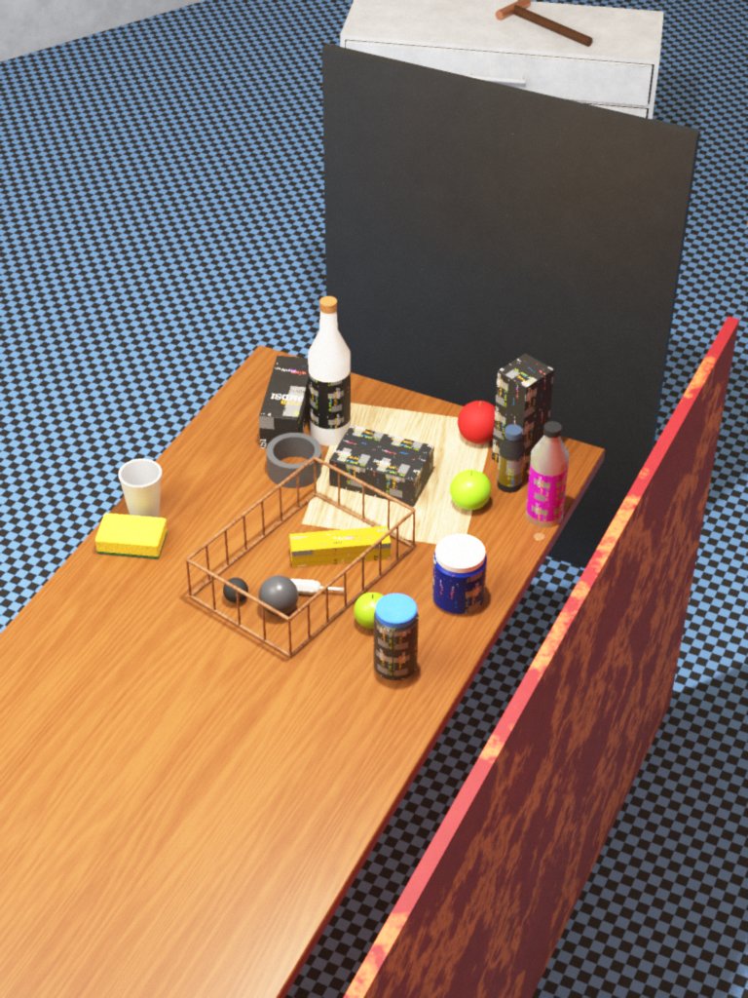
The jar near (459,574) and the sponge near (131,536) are 0.58 meters apart.
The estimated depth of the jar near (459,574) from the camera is 2.78 meters.
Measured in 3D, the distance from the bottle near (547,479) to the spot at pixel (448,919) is 0.96 meters.
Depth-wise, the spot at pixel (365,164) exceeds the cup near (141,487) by 0.47 meters.
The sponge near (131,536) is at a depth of 2.93 meters.
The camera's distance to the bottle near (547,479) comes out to 2.93 meters.
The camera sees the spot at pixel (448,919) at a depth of 2.19 meters.
